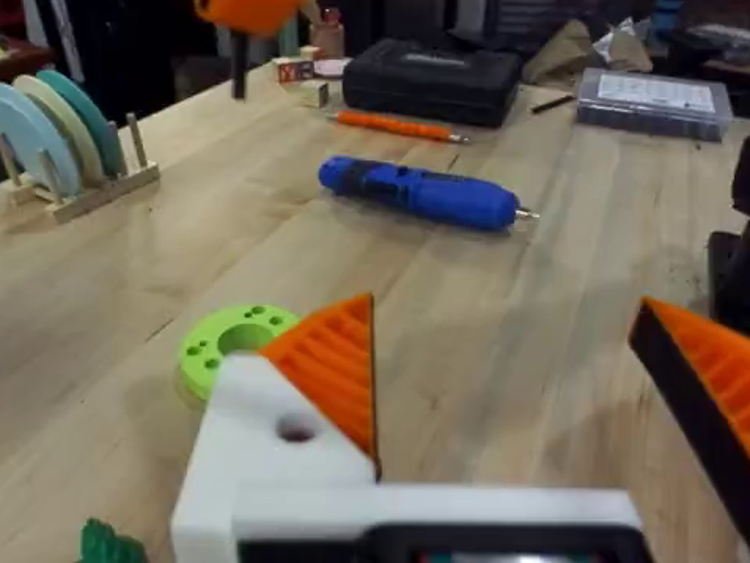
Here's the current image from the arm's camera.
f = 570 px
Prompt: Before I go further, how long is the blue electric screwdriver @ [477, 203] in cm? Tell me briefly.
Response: About 22.8 cm.

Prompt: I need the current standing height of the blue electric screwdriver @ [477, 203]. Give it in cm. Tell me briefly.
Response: I'd say 4.3 cm.

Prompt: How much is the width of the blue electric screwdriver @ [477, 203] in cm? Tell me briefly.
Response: Roughly 4.2 cm.

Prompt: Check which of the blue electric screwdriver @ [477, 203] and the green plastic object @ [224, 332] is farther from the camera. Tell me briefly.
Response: Farther: the blue electric screwdriver

